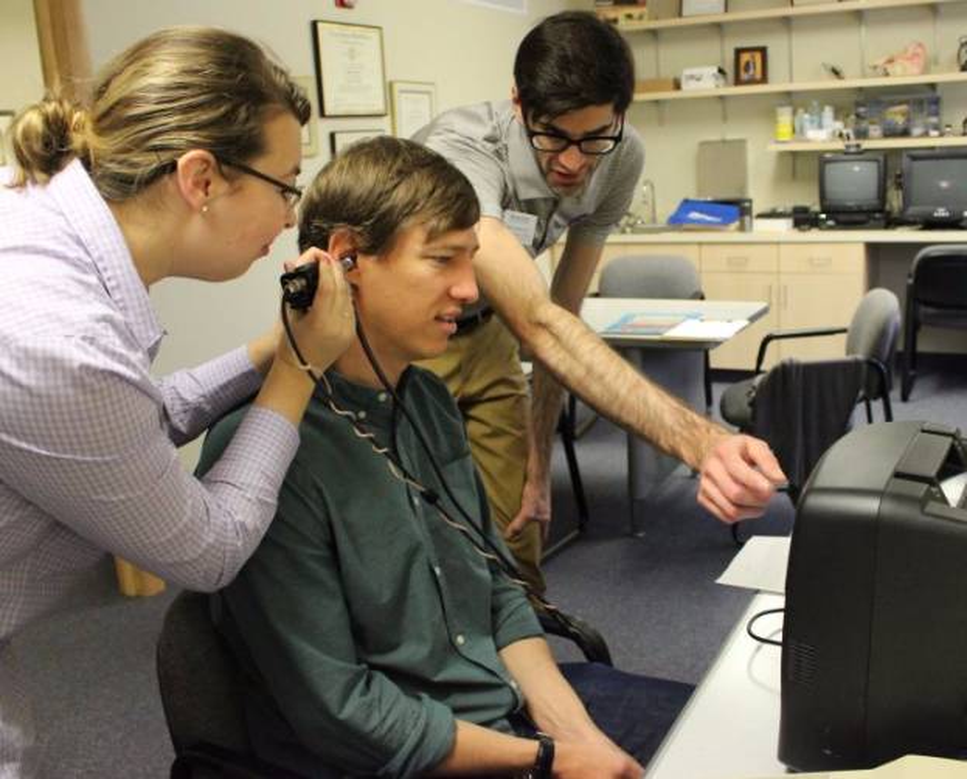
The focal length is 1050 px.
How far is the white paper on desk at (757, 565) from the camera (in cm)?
143.1
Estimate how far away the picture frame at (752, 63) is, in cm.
601.2
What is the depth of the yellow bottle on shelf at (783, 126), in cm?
589.8
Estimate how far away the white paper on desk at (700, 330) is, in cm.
356.4
